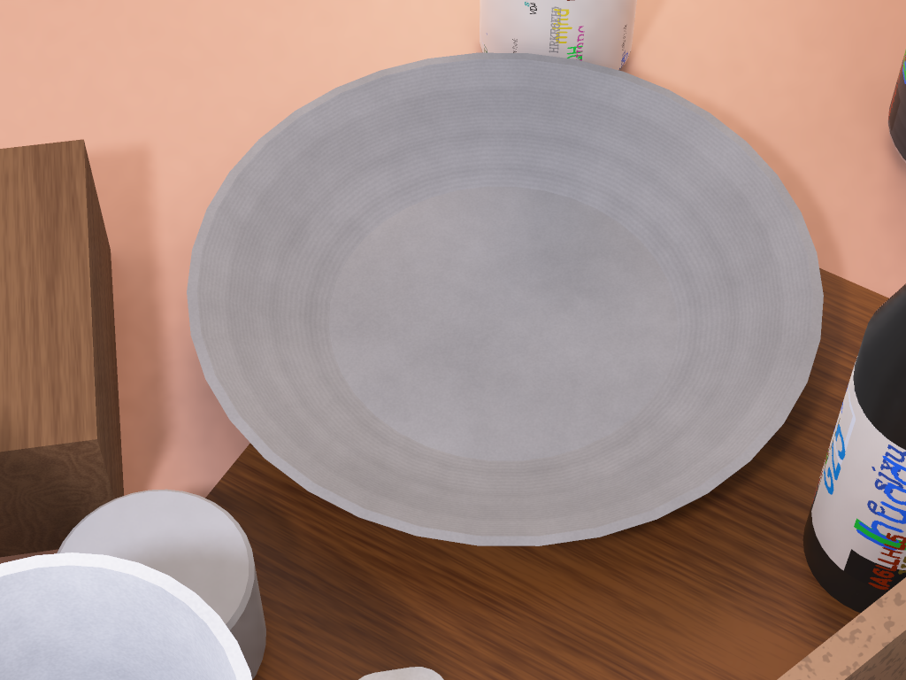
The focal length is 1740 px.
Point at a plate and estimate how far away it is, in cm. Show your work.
Pixel: (505, 299)
Edges: (188, 299), (823, 299)
Apparent span = 823 - 188 = 635 px
True span ≈ 18.5 cm
Distance from the camera = focal length × true span / apparent span = 1740 × 18.5 / 635 = 50.7 cm
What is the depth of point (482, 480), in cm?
48.8
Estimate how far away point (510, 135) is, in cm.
56.5
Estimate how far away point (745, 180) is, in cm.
53.9
